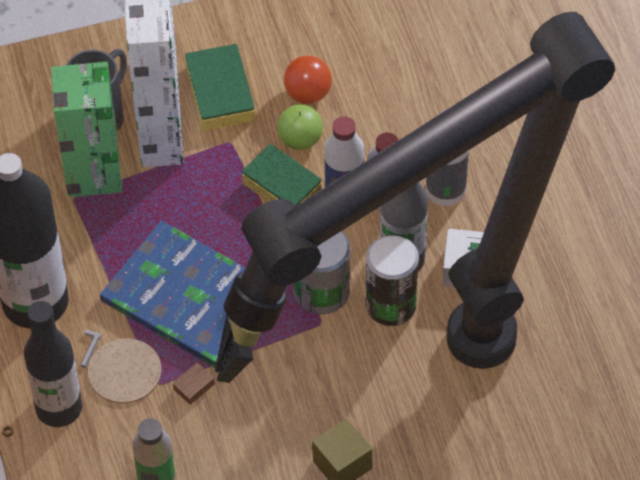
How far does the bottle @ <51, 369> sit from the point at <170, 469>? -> 0.6 ft
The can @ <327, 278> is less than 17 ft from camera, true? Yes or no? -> Yes
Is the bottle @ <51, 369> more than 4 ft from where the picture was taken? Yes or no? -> Yes
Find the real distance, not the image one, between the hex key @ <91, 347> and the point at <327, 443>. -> 1.1 ft
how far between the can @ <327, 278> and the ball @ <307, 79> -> 1.1 ft
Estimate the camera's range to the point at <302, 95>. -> 11.2 ft
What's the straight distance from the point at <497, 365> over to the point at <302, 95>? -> 1.6 ft
